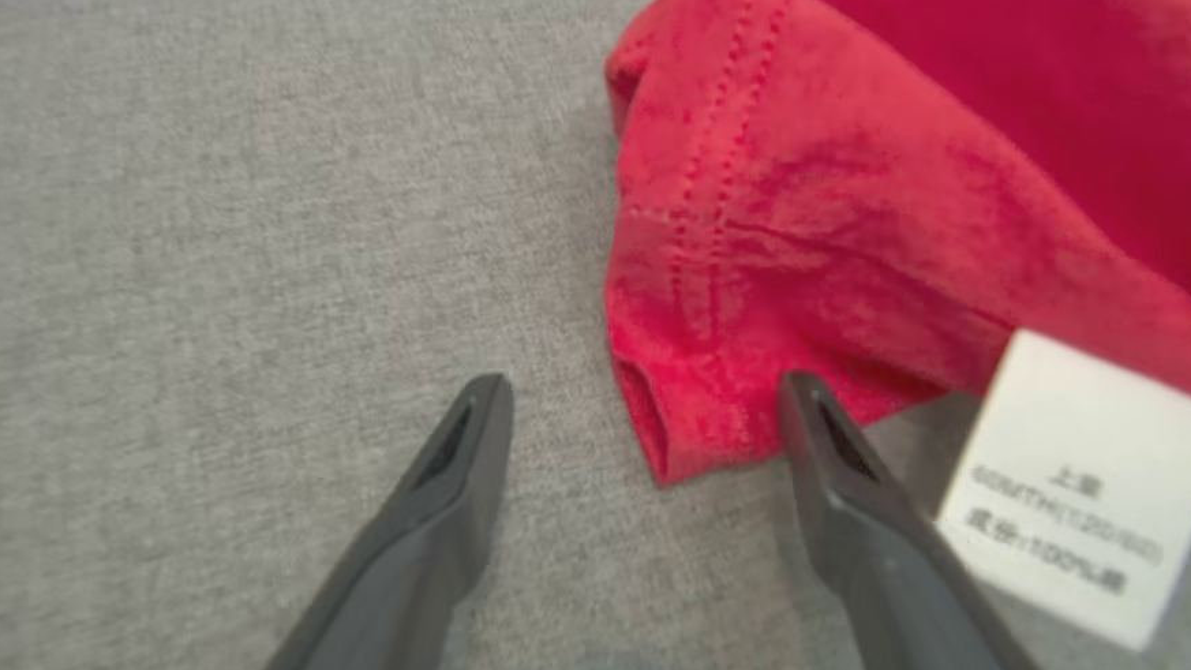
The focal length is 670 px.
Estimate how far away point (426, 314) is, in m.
0.11
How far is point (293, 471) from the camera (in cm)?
9.6
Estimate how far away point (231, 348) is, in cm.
10.2
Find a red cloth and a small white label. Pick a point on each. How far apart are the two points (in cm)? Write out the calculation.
Red cloth: pixel (1082, 83), depth ≈ 8.3 cm
Small white label: pixel (1094, 452), depth ≈ 7.8 cm
Difference across the image ≈ 4.6 cm
Depth difference = 8.3 - 7.8 = 0.5 cm
Total distance = sqrt(difference across the image^2 + depth difference^2) = sqrt(4.6^2 + 0.5^2) = 4.6 cm
